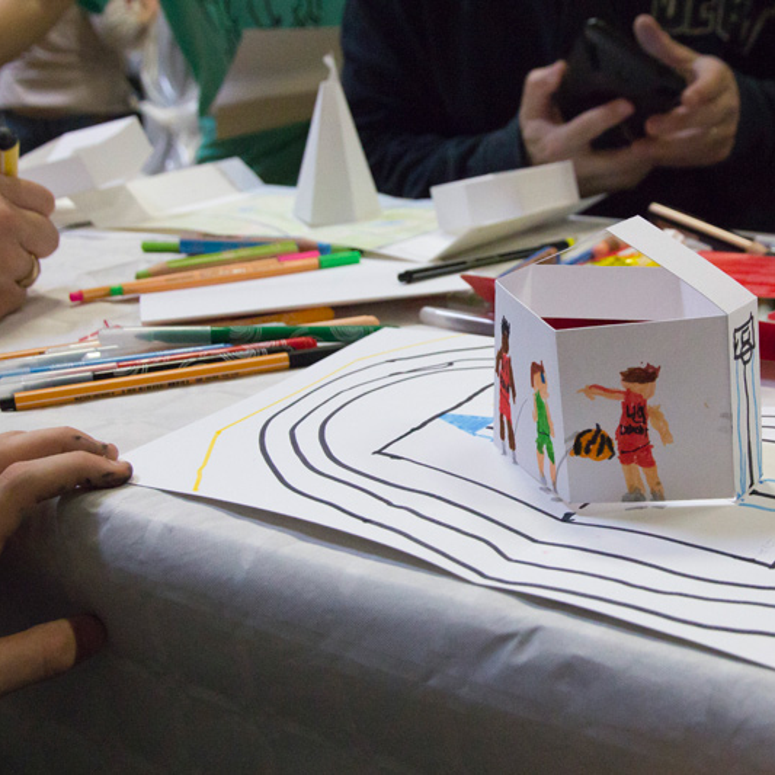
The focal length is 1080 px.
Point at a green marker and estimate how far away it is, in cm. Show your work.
Position in the image: (231, 333)
Edge pixels: (98, 336), (380, 327)
Size in the image = √((380 - 98)² + (336 - 327)²) = 282 px
True size ≈ 15.0 cm
Distance from the camera = focal length · true size / size in the image = 1080 · 15.0 / 282 = 57.4 cm
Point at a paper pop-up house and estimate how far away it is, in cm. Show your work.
Position in the image: (630, 377)
Edge pixels: (496, 313), (761, 444)
Size in the image = √((761 - 496)² + (444 - 313)²) = 296 px
True size ≈ 10.9 cm
Distance from the camera = focal length · true size / size in the image = 1080 · 10.9 / 296 = 39.8 cm
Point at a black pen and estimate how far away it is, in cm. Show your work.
Position in the image: (474, 262)
Edge pixels: (399, 278), (570, 243)
Size in the image = √((570 - 399)² + (278 - 243)²) = 175 px
True size ≈ 11.1 cm
Distance from the camera = focal length · true size / size in the image = 1080 · 11.1 / 175 = 68.5 cm
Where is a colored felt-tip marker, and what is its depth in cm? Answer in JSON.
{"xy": [162, 380], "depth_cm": 53.1}
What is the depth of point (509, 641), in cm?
35.5
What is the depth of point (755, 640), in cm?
33.7
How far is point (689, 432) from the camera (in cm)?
39.5
